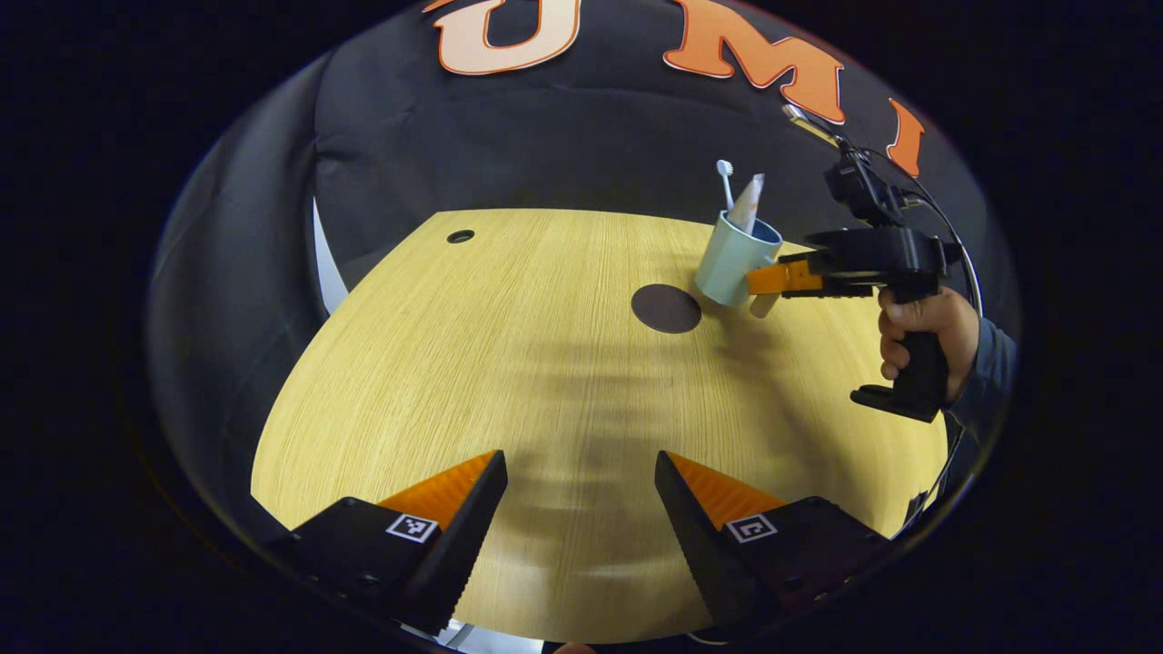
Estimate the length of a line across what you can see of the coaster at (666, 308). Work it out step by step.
Real size ≈ 9.9 cm
Edges: (630, 301), (702, 316)
Apparent size = sqrt((702 - 630)^2 + (316 - 301)^2) = 74 px
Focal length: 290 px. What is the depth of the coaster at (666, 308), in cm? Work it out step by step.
Depth = focal length * real size / apparent size = 290 * 9.9 / 74 = 38.8 cm
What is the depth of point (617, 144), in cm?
42.9
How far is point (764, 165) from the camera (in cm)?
39.7
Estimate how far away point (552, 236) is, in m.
0.489
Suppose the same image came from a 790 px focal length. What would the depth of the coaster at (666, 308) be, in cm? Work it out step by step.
Depth = focal length * real size / apparent size = 790 * 9.9 / 74 = 105.7 cm
